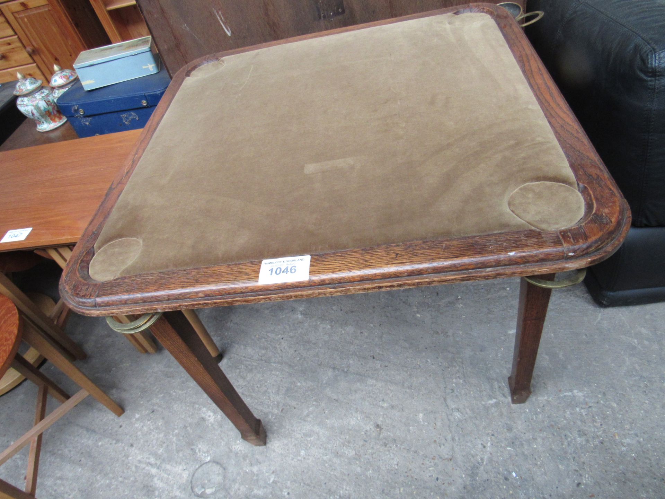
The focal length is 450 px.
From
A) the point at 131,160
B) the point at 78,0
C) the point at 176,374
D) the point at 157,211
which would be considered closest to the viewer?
the point at 157,211

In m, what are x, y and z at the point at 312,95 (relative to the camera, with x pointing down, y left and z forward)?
(-0.38, 0.05, 1.10)

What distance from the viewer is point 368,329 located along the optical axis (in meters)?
1.61

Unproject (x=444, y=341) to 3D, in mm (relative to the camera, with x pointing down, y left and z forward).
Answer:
(312, -379, 1508)

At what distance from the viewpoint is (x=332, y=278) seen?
0.69 metres

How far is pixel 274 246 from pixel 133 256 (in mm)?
264

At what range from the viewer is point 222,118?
1100mm

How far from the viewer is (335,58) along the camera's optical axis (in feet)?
4.02

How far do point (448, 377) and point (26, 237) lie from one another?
133 cm

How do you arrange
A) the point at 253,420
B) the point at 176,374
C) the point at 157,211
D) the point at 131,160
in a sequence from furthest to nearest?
the point at 176,374
the point at 253,420
the point at 131,160
the point at 157,211

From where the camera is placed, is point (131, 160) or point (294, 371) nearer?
point (131, 160)

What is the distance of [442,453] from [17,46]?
369 centimetres

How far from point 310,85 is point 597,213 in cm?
75

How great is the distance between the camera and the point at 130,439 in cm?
146

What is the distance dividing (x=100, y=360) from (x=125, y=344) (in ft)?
0.33

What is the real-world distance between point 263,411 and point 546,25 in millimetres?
1521

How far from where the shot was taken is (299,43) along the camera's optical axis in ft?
4.44

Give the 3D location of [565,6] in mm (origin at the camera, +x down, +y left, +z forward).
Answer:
(-711, -683, 1310)

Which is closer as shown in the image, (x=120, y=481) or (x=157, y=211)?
(x=157, y=211)

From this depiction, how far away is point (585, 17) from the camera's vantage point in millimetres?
1215

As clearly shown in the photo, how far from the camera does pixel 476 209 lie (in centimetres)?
72

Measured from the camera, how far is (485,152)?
0.81 m

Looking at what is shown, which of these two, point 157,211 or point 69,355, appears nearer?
point 157,211
